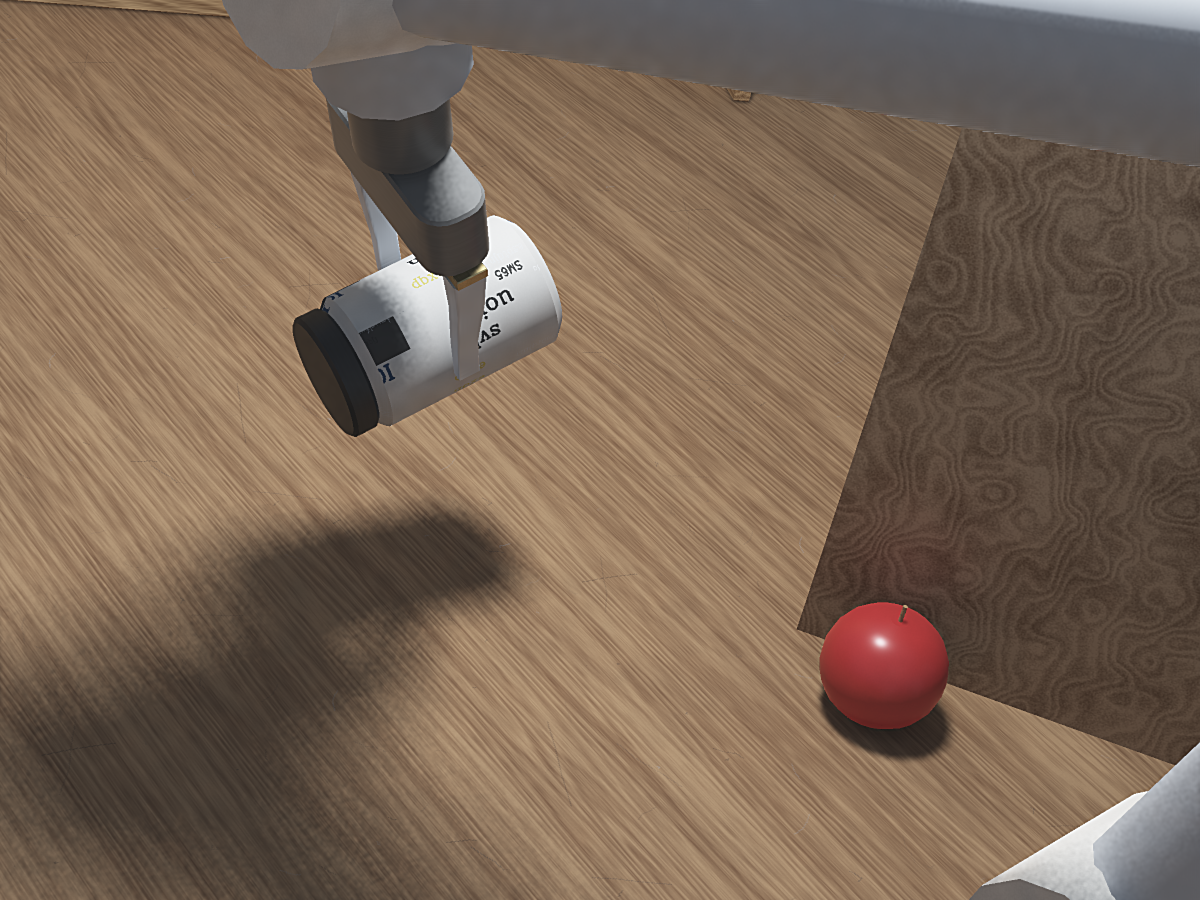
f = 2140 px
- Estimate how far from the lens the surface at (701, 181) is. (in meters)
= 1.67
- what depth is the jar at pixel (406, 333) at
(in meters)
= 1.06
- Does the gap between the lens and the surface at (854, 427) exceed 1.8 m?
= no
